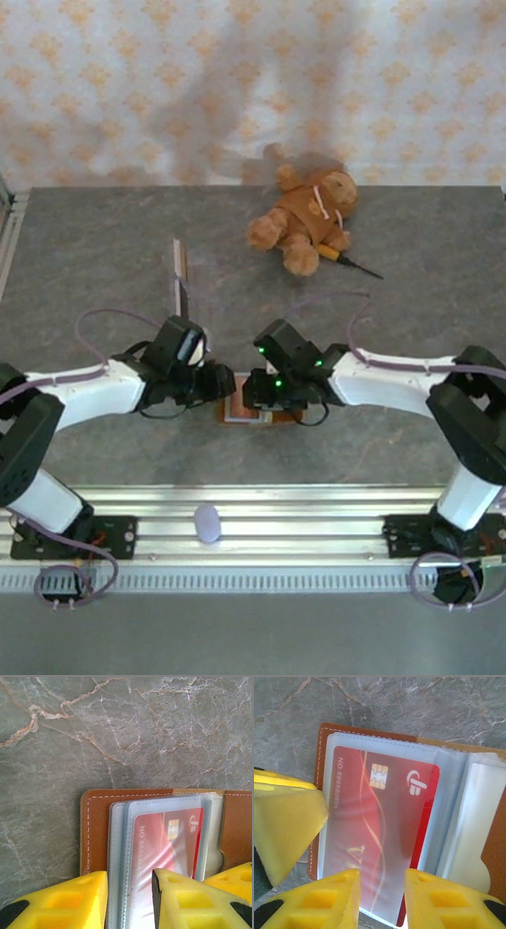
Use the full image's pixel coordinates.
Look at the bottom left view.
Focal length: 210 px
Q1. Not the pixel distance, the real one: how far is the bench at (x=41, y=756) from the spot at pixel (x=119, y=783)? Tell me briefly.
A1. Straight line: 39 mm.

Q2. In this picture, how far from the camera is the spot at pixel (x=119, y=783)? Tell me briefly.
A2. 104 mm, roughly.

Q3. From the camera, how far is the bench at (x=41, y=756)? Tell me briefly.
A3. It's 81 mm away.

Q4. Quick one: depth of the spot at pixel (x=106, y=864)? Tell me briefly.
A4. The depth is 96 mm.

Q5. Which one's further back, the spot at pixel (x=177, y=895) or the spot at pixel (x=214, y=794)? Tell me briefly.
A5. I think the spot at pixel (x=214, y=794).

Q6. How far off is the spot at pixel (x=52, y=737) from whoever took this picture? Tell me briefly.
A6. 82 mm, roughly.

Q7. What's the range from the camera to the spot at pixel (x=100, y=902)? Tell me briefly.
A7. I'd estimate 77 mm.

